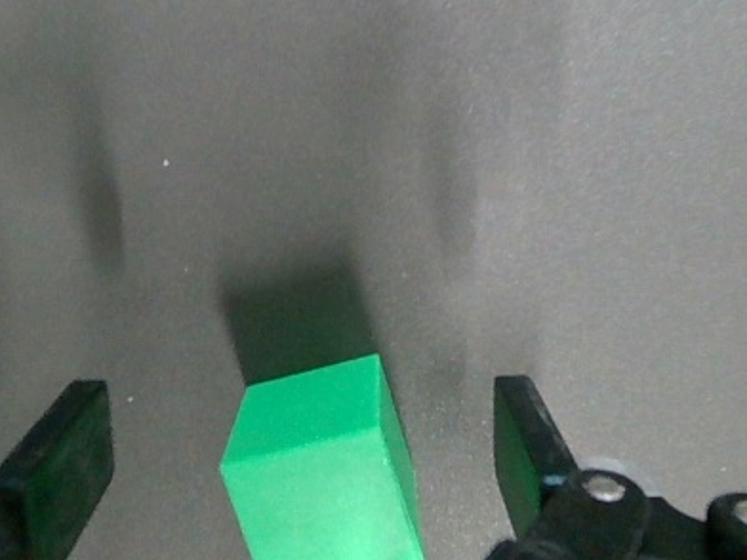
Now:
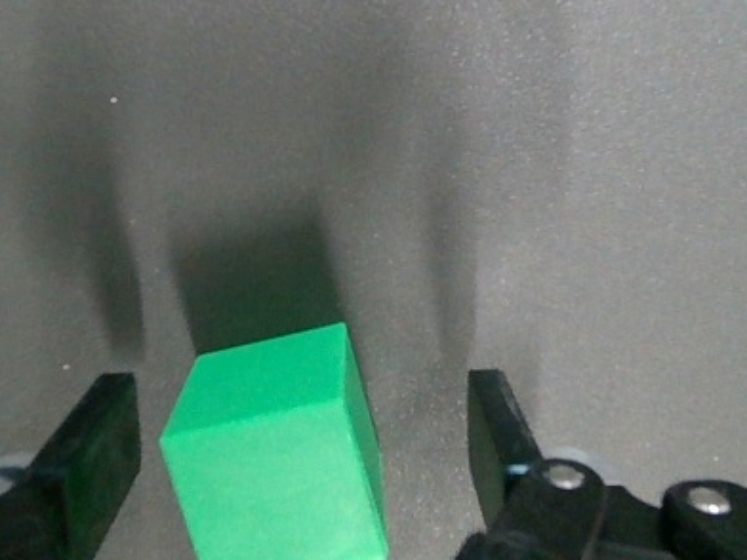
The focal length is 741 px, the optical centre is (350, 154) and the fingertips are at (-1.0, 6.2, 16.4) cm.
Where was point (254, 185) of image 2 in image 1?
[285, 214]
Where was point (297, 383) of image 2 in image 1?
[338, 413]
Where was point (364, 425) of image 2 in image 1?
[399, 448]
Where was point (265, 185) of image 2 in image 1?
[295, 213]
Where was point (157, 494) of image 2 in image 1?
[215, 512]
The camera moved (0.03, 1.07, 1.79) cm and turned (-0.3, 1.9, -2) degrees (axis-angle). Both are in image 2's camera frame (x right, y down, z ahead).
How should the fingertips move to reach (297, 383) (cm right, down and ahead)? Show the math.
In image 1: (338, 413)
Lens distortion: small
Without the rotation = (338, 413) rotated by (0.3, -1.9, 2) degrees = (304, 408)
Parallax in y = 408 - 383 = 25 px
Pixels from centre = 408 - 154 = 254 px
Depth = (focal length * move down - pixels from centre * move ahead) / parallax = (741 * 1.07 - 254 * 1.79) / 25 = (792.87 - 454.66) / 25 = 338.21 / 25 = 13.5 cm
Right of the camera = (x - centre x) * depth / focal length = (297 - 350) * 13.5 / 741 = -1.0 cm
Down from the camera = (y - centre y) * depth / focal length = (383 - 154) * 13.5 / 741 = 4.2 cm
Offset = (right, down, depth) - fingertips = (-1.0, 4.2, 13.5) - (-1.0, 6.2, 16.4) = (0.0, -2.0, -2.9) cm
Between the fingers? no
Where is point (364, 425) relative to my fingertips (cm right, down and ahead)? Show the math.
In image 1: (399, 448)
Lens distortion: small
Without the rotation = (399, 448) rotated by (0.3, -1.9, 2) degrees = (364, 444)
Parallax in y = 444 - 425 = 19 px
Pixels from centre = 444 - 154 = 290 px
Depth = (focal length * move down - pixels from centre * move ahead) / parallax = (741 * 1.07 - 290 * 1.79) / 19 = (792.87 - 519.1) / 19 = 273.77 / 19 = 14.4 cm
Right of the camera = (x - centre x) * depth / focal length = (364 - 350) * 14.4 / 741 = 0.3 cm
Down from the camera = (y - centre y) * depth / focal length = (425 - 154) * 14.4 / 741 = 5.3 cm
Offset = (right, down, depth) - fingertips = (0.3, 5.3, 14.4) - (-1.0, 6.2, 16.4) = (1.3, -0.9, -2.0) cm
Between the fingers? maybe
